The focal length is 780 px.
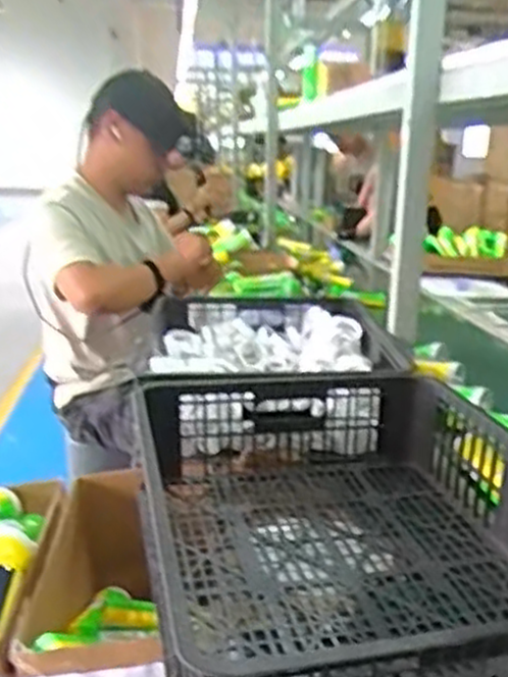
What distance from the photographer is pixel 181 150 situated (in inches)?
75.68

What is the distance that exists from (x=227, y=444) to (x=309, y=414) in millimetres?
122

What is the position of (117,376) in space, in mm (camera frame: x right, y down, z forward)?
(-317, 100, 1895)

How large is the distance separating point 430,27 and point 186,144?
80.1cm

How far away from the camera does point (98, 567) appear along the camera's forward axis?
3.684 ft

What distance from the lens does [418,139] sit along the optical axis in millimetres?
1283

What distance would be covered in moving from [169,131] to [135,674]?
1.46 meters

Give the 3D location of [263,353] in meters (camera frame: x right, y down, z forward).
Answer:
(0.023, 0.037, 1.614)

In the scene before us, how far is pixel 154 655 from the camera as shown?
27.18 inches

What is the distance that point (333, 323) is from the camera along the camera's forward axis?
5.256 feet

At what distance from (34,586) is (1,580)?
40 mm

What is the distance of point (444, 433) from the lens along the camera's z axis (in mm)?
1019

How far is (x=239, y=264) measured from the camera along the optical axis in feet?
9.11

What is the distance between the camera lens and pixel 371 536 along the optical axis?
88.5 centimetres

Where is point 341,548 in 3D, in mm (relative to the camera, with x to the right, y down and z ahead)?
(100, 240, 858)

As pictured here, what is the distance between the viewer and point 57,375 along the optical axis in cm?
193.0

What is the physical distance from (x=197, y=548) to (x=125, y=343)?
1046mm
